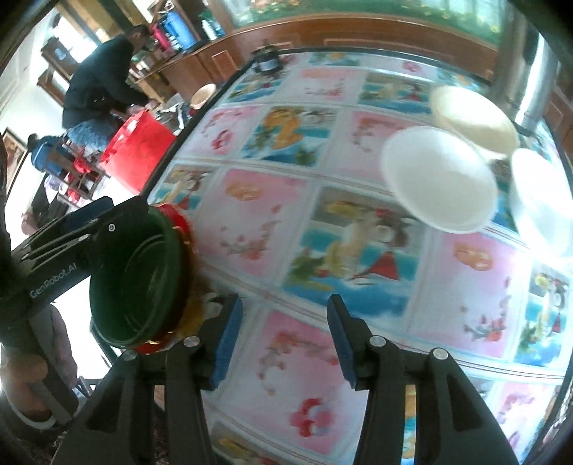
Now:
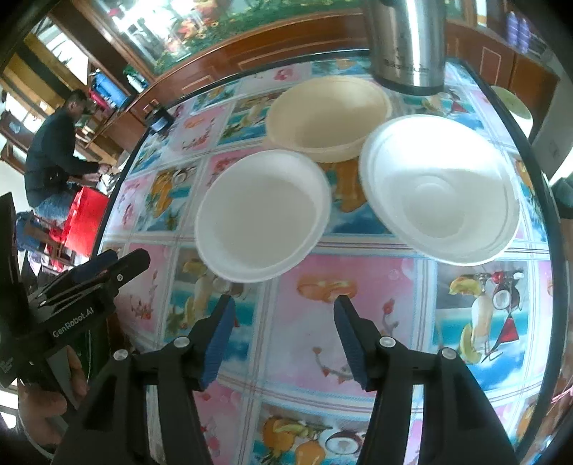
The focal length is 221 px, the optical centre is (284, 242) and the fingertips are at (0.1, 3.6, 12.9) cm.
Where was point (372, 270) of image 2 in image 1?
[500, 251]
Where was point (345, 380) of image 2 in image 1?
[476, 338]
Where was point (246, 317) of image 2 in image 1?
[408, 271]
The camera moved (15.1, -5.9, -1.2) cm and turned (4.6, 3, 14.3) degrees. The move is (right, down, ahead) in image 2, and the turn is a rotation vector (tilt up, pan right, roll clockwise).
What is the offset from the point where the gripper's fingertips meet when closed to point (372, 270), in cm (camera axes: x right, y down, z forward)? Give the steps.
Same point in image 1: (500, 251)
Lens distortion: too large to triangulate
Depth by eye ≈ 18.0 cm
Right of the camera ≈ 7.6 cm
Down from the camera ≈ 2.4 cm
Offset = (right, down, depth) − fingertips = (7.6, 2.4, 18.0) − (0.1, 3.6, 12.9) = (7.5, -1.2, 5.1) cm
Between the fingers? no
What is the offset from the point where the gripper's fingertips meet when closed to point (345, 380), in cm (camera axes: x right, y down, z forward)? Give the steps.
Same point in image 1: (476, 338)
Lens distortion: too large to triangulate
Depth by eye ≈ 15.5 cm
Right of the camera ≈ 5.1 cm
Down from the camera ≈ 11.6 cm
Offset = (right, down, depth) − fingertips = (5.1, 11.6, 15.5) − (0.1, 3.6, 12.9) = (5.0, 8.0, 2.6) cm
Between the fingers? no
